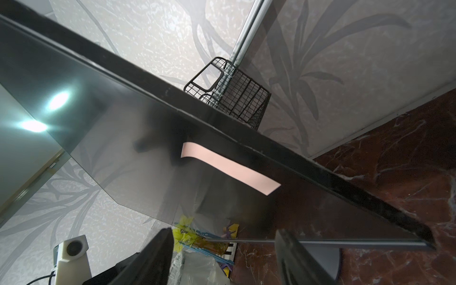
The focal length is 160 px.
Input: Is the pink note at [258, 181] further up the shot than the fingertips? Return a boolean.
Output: true
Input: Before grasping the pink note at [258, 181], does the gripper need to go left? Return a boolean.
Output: false
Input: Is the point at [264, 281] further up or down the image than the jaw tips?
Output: down
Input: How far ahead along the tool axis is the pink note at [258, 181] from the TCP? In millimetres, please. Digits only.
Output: 39
